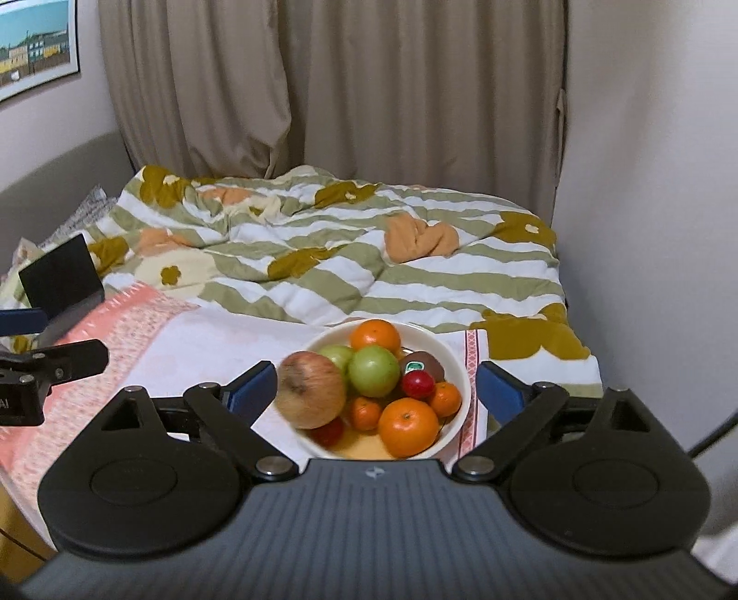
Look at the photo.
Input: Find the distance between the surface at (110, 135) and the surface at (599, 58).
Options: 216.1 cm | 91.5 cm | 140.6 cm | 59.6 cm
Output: 216.1 cm
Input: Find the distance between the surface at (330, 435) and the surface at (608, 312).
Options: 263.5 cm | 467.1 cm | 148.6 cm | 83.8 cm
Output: 83.8 cm
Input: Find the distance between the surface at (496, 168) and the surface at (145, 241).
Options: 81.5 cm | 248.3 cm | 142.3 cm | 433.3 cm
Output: 142.3 cm
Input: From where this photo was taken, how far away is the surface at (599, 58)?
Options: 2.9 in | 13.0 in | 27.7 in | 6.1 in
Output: 27.7 in
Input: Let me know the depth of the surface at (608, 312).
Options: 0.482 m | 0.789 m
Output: 0.789 m
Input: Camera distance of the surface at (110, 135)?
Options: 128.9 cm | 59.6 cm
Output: 128.9 cm
